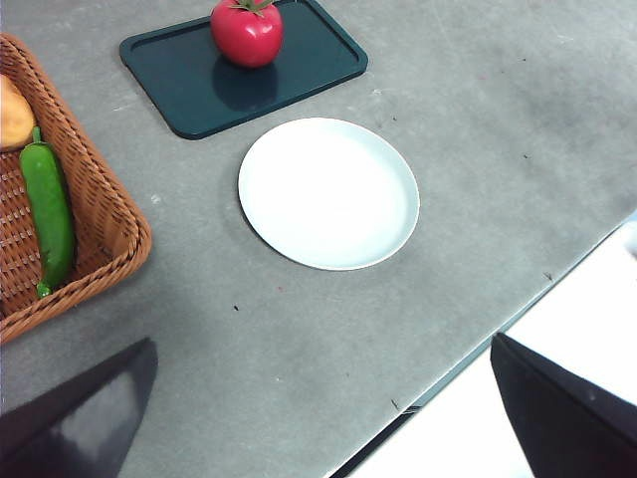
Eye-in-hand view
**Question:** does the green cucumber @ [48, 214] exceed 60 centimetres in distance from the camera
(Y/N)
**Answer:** N.

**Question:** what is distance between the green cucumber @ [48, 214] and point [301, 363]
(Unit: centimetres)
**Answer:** 24.2 centimetres or so.

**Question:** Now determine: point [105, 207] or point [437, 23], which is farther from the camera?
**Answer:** Point [437, 23] sits farther back.

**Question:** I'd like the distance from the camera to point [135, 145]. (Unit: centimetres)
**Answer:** It's about 46.2 centimetres away.

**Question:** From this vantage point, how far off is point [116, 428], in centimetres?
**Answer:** Depth: 10.3 centimetres.

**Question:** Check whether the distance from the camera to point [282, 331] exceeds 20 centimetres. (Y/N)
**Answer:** Y.

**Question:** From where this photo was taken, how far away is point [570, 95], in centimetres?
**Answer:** Looks like 62.9 centimetres.

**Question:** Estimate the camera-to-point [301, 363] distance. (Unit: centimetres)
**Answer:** Depth: 38.5 centimetres.

